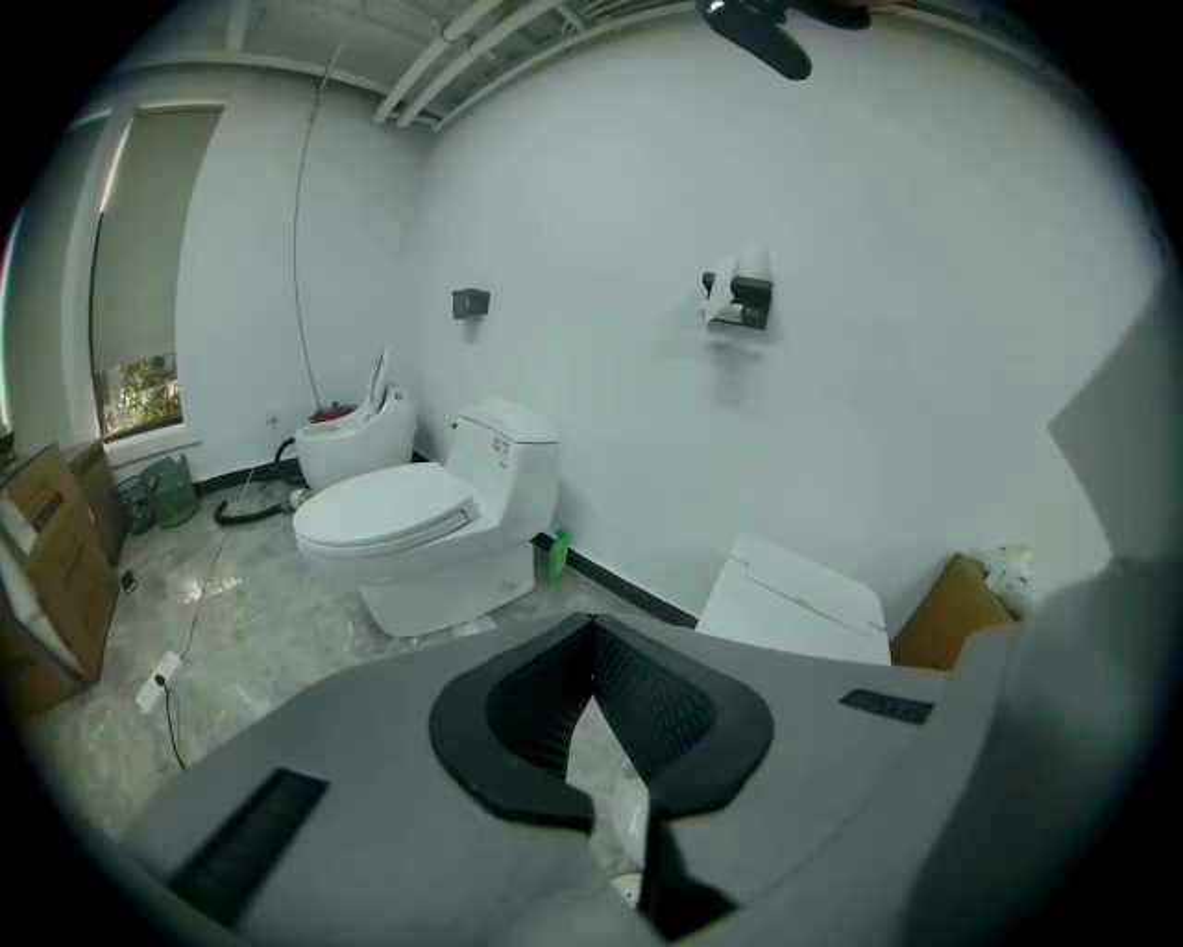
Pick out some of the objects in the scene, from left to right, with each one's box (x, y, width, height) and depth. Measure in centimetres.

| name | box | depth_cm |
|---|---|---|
| white toilet | [294, 400, 266, 236] | 59.7 |
| white toilet | [296, 350, 120, 142] | 123.1 |
| toilet paper holder | [451, 289, 39, 31] | 111.7 |
| green bottle | [547, 529, 22, 54] | 109.4 |
| toilet paper holder | [702, 272, 71, 59] | 55.5 |
| toilet paper roll | [736, 244, 37, 37] | 53.3 |

